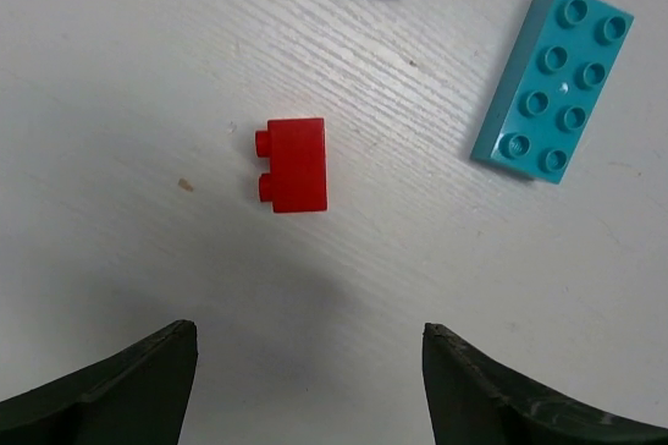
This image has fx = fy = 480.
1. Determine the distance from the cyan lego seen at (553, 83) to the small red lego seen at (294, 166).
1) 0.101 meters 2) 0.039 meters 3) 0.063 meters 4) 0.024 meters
1)
